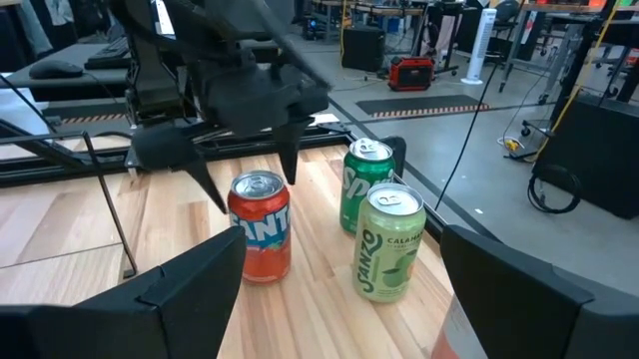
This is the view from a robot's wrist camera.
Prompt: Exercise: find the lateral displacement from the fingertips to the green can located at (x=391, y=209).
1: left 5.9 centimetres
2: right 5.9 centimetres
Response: 2

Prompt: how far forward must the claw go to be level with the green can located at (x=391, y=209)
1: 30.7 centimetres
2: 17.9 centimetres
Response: 2

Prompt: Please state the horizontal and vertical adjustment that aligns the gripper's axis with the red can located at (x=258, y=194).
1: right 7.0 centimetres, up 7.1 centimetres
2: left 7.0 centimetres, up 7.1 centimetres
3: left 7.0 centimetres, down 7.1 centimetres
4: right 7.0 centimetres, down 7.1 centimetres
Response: 3

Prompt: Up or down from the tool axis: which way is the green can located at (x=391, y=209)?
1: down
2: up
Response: 1

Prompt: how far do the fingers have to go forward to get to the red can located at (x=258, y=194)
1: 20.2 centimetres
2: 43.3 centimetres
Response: 1

